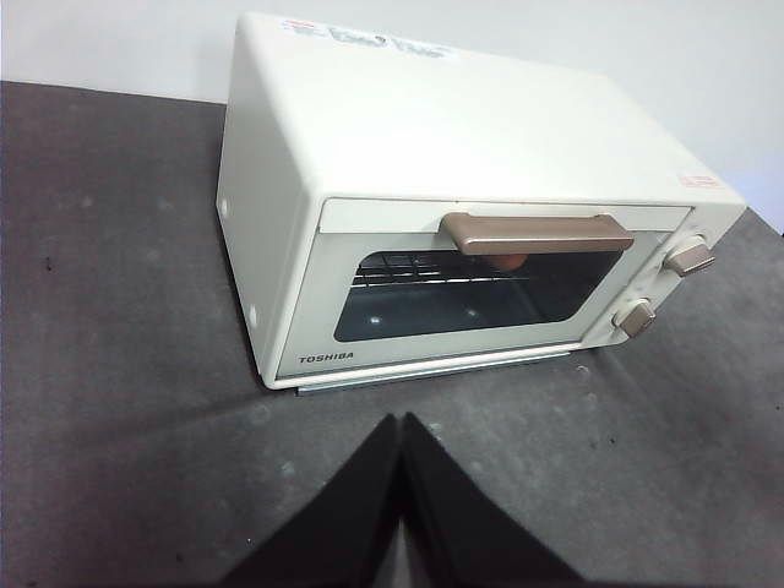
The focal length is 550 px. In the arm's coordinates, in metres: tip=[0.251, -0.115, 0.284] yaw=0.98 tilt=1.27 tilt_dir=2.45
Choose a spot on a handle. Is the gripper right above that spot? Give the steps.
Handle: pixel (537, 232)
Going straight down, the gripper lands: below the picture
Offset right in the picture ≈ 0.101 m
Offset up in the picture ≈ 0.208 m
Picture right, in the arm's axes = (cos(yaw), sin(yaw)) = (cos(0.98), sin(0.98)) = (0.557, 0.830)
Picture up, in the arm's axes = (-sin(yaw), cos(yaw)) = (-0.830, 0.557)
Move = offset right × picture right + offset up × picture up = 0.101 × (0.557, 0.830) + 0.208 × (-0.830, 0.557) = (-0.116, 0.200) m
Target = tip + move = (0.251, -0.115) + (-0.116, 0.200) = (0.135, 0.085) m
Length of the move = √((-0.116)² + 0.200²) = 0.231 m
Lined up (within 0.02 m)? 0.231 ≥ 0.02, so no
